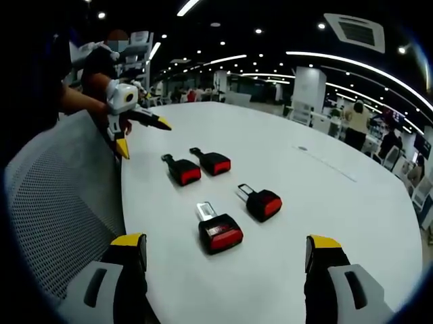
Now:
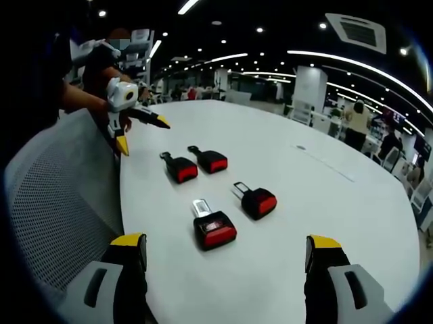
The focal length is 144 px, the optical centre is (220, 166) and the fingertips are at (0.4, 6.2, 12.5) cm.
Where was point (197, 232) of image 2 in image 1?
[203, 236]
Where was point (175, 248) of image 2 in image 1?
[178, 251]
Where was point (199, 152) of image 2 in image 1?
[202, 154]
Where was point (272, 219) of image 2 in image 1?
[277, 220]
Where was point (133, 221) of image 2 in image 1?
[135, 223]
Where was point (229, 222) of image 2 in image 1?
[235, 225]
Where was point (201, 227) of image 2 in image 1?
[207, 231]
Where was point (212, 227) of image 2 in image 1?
[217, 231]
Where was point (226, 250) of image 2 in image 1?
[232, 253]
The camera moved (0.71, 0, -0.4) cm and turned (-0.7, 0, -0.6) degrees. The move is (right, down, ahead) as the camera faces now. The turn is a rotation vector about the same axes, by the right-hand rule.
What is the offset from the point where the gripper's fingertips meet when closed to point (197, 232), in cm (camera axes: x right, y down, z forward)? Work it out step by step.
In image 1: (203, 236)
Lens distortion: small
Corrected for the turn = (203, 236) rotated by (0.7, 0, 0.6) degrees = (202, 234)
Parallax in x = 202 - 197 = 5 px, too small to triangulate
Depth: about 17.9 cm
Right of the camera: about -3.1 cm
Down from the camera: about 8.9 cm
Offset = (right, down, depth) - fingertips = (-3.1, 8.9, 17.9) - (0.4, 6.2, 12.5) = (-3.5, 2.7, 5.4) cm
Between the fingers? no
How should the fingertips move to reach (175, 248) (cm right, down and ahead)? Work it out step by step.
In image 1: (178, 251)
Lens distortion: too large to triangulate
Depth: about 16.9 cm
Right of the camera: about -6.3 cm
Down from the camera: about 11.4 cm
Offset = (right, down, depth) - fingertips = (-6.3, 11.4, 16.9) - (0.4, 6.2, 12.5) = (-6.7, 5.2, 4.4) cm
Between the fingers? no
